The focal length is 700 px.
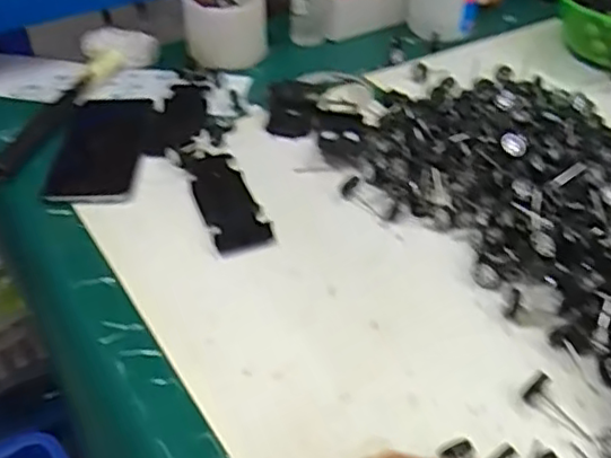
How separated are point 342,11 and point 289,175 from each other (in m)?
0.315

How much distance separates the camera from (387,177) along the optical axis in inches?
23.42

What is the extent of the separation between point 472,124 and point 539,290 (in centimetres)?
17.9

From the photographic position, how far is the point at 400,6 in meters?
0.845

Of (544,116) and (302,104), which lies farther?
(302,104)

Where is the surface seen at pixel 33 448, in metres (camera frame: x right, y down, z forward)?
(-0.350, 0.282, 0.923)

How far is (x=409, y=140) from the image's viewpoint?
0.647 m

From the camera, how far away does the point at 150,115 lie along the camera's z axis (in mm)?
693

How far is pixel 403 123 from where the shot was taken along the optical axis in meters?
0.653

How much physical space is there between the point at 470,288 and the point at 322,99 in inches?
10.54

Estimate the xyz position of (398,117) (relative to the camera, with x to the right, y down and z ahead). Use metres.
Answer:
(0.089, -0.107, 0.663)

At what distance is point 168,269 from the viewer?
1.750ft

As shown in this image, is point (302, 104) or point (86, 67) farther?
point (86, 67)

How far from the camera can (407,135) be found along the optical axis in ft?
2.125

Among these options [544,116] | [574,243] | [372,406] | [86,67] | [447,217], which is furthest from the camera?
[86,67]

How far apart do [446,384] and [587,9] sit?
1.656ft

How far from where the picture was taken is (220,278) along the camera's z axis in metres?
0.521

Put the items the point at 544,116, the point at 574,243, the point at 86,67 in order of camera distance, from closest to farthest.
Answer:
the point at 574,243, the point at 544,116, the point at 86,67

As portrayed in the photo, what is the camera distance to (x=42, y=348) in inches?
38.50

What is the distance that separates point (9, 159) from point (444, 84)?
0.429m

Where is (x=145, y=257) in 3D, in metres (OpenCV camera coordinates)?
(-0.124, 0.022, 0.544)

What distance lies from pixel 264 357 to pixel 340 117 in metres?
0.295
